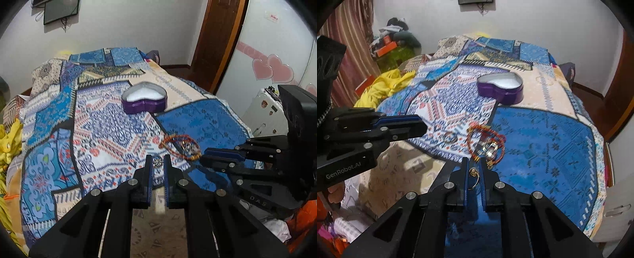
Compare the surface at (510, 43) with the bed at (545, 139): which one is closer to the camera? The bed at (545, 139)
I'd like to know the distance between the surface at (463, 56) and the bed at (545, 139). Roughly 16.1 inches
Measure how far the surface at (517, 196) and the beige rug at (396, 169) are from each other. Roughly 6.1 inches
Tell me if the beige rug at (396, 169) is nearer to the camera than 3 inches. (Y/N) N
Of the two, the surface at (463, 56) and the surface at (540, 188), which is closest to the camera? The surface at (540, 188)
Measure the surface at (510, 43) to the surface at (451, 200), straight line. Roughly 37.7 inches
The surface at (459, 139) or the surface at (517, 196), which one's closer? The surface at (517, 196)
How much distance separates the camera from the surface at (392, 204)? Roughly 4.4 inches
